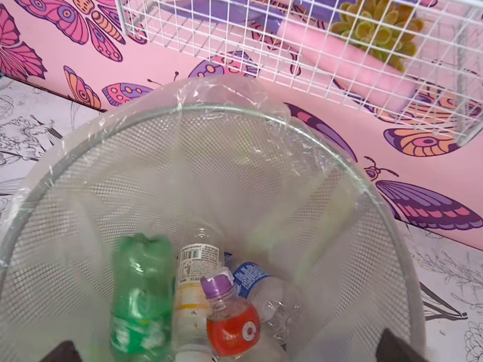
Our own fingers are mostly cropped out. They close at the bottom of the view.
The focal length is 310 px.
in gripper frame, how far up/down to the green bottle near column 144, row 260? Down by 113 millimeters.
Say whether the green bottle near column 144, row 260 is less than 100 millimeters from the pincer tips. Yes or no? No.
